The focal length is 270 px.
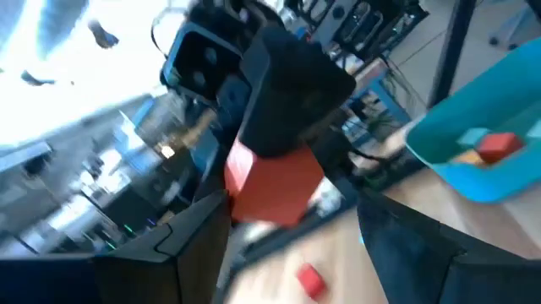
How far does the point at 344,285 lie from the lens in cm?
38.3

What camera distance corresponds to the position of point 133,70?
12.863 ft

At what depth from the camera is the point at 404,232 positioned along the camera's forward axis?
2.95 inches

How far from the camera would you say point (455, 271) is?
0.189 ft

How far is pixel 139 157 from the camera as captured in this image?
4482 mm

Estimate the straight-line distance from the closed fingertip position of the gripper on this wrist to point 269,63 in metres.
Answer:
0.064

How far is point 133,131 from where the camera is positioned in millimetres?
4493

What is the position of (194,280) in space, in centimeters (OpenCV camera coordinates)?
(-1.9, 3.2, 6.8)

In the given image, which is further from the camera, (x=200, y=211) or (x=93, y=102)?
(x=93, y=102)

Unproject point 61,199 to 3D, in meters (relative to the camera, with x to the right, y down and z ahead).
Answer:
(-3.025, 0.650, 3.884)

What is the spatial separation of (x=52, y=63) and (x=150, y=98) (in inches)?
67.23

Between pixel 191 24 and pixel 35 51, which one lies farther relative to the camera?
pixel 35 51

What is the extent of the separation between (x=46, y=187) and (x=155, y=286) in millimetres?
4985

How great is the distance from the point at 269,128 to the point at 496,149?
1.017 ft

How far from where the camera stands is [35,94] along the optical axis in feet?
9.968

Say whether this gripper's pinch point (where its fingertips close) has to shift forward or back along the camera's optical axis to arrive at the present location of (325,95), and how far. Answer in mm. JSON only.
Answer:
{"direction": "forward", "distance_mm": 23}

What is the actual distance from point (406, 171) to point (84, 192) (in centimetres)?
469.7

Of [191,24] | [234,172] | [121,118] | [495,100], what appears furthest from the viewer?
[121,118]

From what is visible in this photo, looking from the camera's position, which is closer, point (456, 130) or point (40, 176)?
point (456, 130)

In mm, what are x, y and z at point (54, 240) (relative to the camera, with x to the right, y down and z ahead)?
(-2932, 1157, 3647)

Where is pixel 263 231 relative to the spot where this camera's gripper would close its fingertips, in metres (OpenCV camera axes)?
(-0.034, 0.184, 0.609)

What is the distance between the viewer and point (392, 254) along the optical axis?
8.1 cm

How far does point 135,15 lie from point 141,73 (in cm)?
99.9

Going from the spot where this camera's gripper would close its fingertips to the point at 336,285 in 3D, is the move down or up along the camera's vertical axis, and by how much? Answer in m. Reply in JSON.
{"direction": "down", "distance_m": 0.171}

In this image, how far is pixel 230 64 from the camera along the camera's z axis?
0.179 metres

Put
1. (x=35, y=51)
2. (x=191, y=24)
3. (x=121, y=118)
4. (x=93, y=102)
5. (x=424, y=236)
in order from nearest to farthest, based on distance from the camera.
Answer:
(x=424, y=236) < (x=191, y=24) < (x=35, y=51) < (x=93, y=102) < (x=121, y=118)

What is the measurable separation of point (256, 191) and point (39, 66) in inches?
146.35
